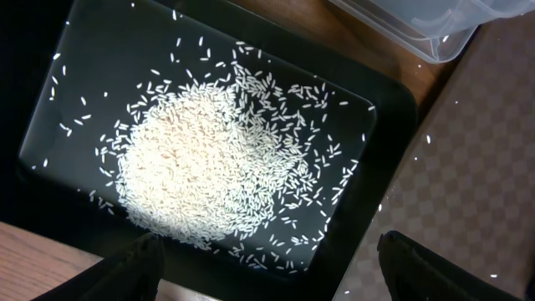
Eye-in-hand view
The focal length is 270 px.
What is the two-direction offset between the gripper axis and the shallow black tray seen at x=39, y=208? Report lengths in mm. 169 millimetres left and 53 millimetres down.
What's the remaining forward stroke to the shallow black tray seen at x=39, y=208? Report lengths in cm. 8.8 centimetres.
